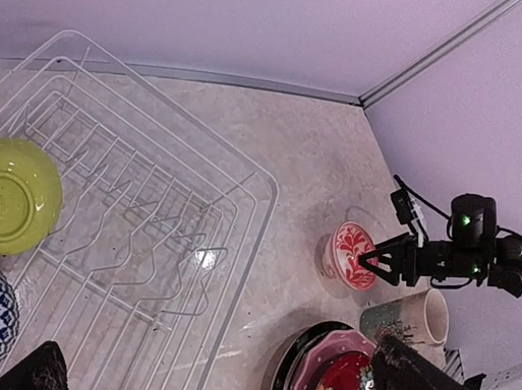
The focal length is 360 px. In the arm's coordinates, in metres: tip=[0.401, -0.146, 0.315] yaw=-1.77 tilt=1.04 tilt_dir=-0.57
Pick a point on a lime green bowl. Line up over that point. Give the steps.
Lime green bowl: at (7, 193)
Where the gripper would land: (65, 352)
Error right in the image ≈ -0.078 m
Error up in the image ≈ 0.121 m
Image right, in the arm's axes = (cos(yaw), sin(yaw)) = (cos(-1.77), sin(-1.77)) = (-0.198, -0.980)
Image up, in the arm's axes = (-sin(yaw), cos(yaw)) = (0.980, -0.198)
Move = error right * image right + error up * image up = -0.078 * (-0.198, -0.980) + 0.121 * (0.980, -0.198) = (0.134, 0.052) m
Target = tip + move = (0.401, -0.146) + (0.134, 0.052) = (0.535, -0.094) m
Distance to move = sqrt(0.134^2 + 0.052^2) = 0.144 m
Lined up before moving (within 0.02 m)? 0.144 >= 0.02, so no
